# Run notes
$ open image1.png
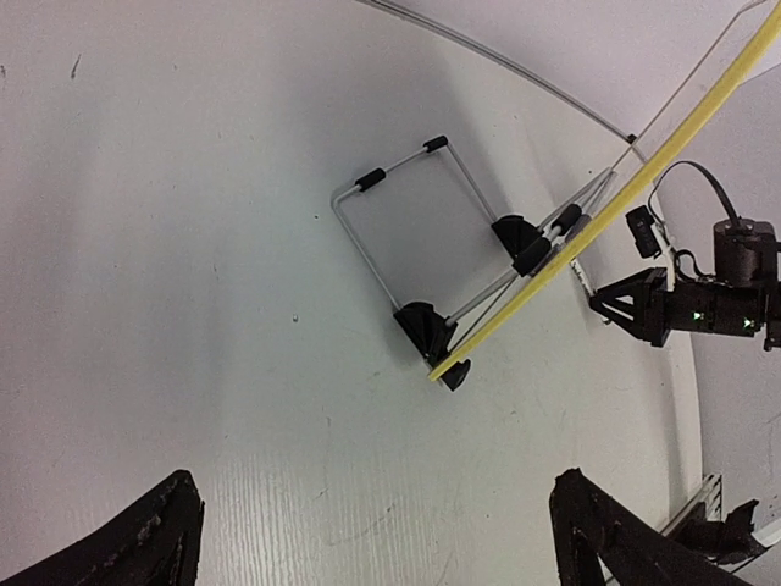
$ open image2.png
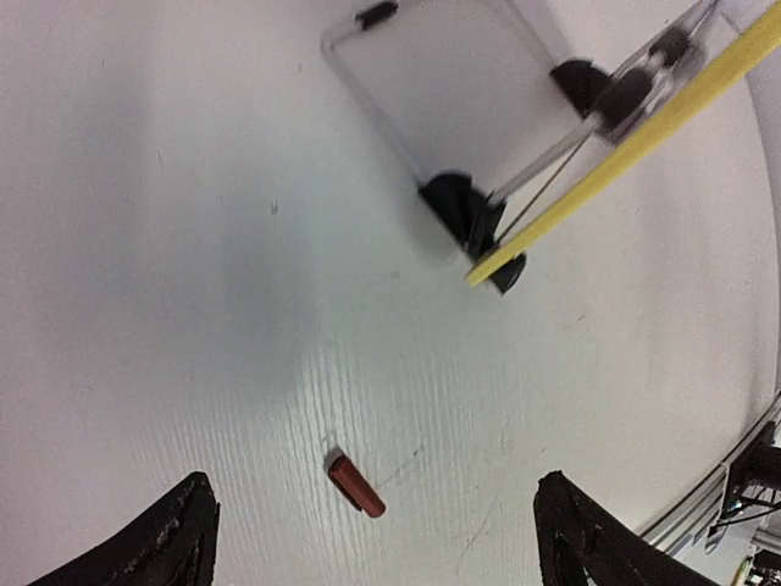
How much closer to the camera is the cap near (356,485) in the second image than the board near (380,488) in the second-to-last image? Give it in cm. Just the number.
7.1
